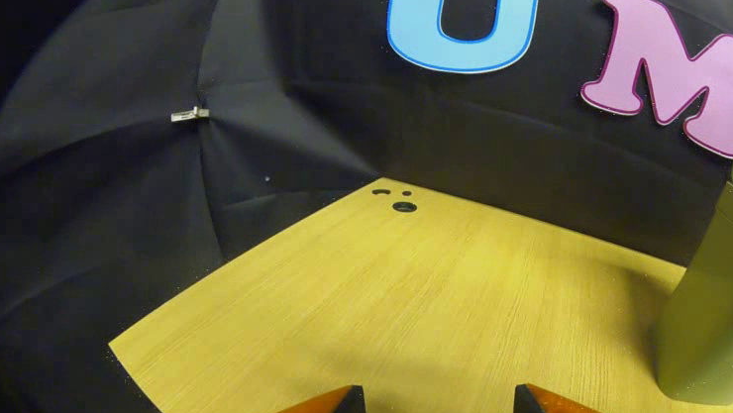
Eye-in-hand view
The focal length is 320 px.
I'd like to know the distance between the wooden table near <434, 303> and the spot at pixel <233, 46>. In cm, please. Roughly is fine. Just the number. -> 83
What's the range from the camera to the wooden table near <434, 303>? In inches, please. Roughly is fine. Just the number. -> 17
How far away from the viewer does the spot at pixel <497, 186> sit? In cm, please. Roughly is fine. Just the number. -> 66
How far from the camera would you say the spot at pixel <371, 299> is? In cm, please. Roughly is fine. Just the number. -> 43
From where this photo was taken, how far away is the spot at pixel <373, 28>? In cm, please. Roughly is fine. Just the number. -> 60
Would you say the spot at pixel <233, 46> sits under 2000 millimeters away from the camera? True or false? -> true
